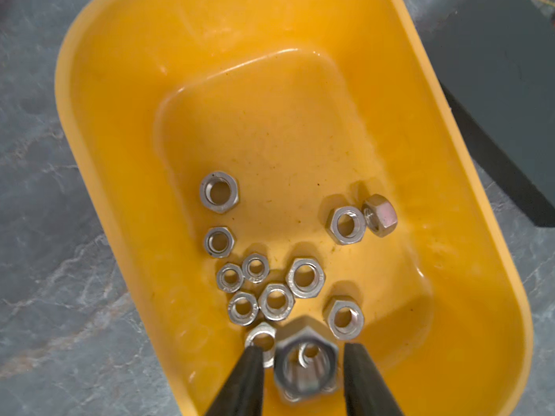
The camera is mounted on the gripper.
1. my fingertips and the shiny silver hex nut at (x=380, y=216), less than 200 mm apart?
Yes
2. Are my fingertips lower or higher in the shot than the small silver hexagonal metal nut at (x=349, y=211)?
Lower
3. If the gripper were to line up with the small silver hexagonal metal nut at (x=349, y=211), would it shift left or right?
right
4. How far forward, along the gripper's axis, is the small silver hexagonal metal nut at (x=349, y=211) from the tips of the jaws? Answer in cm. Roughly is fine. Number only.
10
